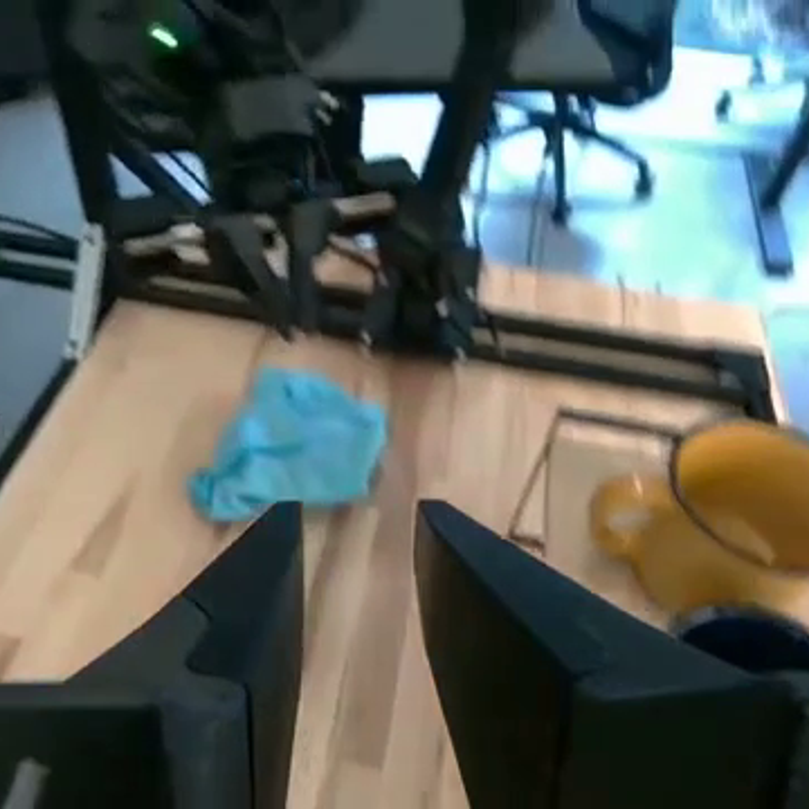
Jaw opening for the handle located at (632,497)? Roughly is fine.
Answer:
about 6 cm
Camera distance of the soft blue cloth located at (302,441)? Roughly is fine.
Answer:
about 71 cm
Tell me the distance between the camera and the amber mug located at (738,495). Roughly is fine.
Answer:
about 48 cm
